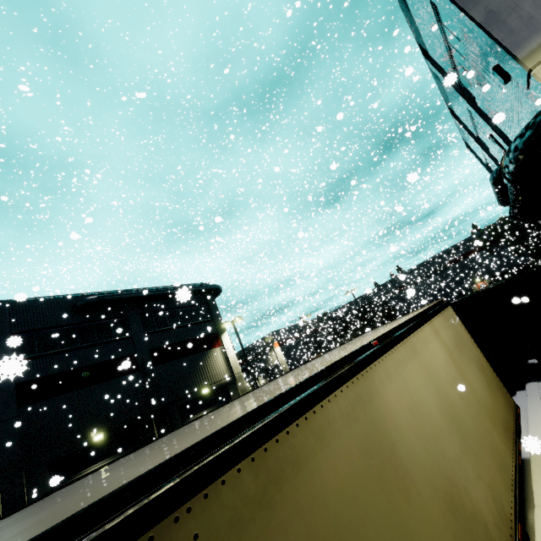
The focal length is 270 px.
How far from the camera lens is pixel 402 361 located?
3770 mm

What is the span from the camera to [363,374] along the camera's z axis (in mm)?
3020

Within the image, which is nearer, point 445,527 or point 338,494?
point 338,494

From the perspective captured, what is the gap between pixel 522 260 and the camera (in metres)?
48.0

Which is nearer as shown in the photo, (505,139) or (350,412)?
(350,412)

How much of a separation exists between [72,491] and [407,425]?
3302mm

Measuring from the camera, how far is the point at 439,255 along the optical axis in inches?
2216

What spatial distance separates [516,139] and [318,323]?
68043mm

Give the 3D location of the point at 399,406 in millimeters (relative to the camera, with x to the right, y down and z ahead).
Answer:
(1500, 1579, 3148)

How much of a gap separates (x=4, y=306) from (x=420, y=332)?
2400cm

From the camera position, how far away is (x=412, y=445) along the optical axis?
2912 millimetres

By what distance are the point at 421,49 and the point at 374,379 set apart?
1753cm

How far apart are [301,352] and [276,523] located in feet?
207

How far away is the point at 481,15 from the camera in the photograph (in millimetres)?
6547

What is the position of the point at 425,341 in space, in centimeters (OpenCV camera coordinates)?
(269, 122, 468)

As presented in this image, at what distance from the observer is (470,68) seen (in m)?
10.2

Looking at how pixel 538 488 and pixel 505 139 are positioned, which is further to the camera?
pixel 505 139

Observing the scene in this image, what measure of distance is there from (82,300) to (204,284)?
11386 millimetres

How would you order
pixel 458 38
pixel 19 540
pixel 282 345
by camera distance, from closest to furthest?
pixel 19 540 < pixel 458 38 < pixel 282 345

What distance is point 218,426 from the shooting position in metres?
2.13

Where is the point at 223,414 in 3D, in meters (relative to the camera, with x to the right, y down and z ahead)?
(-0.52, 1.58, 2.97)

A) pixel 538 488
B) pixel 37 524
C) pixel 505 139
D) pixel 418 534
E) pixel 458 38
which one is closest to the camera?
pixel 37 524

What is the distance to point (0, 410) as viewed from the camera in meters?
15.3
